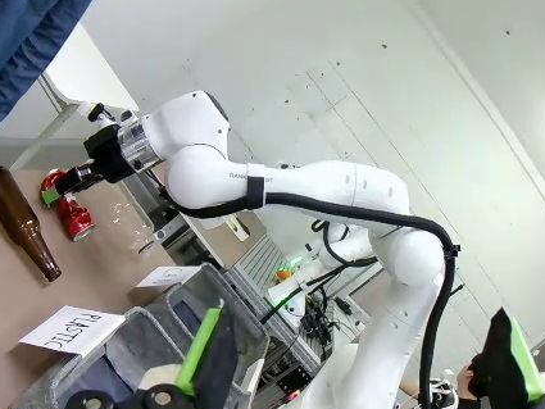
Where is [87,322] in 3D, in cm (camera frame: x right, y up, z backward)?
(-24.4, -15.2, -56.6)

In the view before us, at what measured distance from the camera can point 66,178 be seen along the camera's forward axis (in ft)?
2.453

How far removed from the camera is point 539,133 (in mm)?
2676

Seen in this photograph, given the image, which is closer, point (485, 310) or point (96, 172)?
point (96, 172)

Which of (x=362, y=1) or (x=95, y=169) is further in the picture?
(x=362, y=1)

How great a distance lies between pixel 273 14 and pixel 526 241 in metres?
2.458

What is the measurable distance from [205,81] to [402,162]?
4.903 ft

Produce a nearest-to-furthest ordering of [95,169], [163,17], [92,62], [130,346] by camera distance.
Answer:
1. [130,346]
2. [95,169]
3. [92,62]
4. [163,17]

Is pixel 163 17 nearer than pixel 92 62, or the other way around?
pixel 92 62

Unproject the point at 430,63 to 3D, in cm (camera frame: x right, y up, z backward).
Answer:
(109.0, 99.9, -303.4)

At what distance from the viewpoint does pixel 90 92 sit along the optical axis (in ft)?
4.373

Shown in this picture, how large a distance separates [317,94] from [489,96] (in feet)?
4.058

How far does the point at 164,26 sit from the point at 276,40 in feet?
2.895

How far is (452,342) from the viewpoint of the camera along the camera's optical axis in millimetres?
3088

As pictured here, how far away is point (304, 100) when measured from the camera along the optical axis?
3.149m

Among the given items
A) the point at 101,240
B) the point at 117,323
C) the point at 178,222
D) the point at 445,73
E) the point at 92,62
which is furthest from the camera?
the point at 445,73

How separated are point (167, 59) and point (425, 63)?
1777mm

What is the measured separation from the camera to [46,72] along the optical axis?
1131 millimetres

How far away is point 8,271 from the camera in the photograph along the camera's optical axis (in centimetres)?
59.1

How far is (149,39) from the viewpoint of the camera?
2593 mm

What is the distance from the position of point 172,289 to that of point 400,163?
2.576m

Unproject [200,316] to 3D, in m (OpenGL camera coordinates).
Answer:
(-0.161, -0.243, -0.997)

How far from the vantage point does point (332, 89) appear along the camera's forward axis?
3121 millimetres
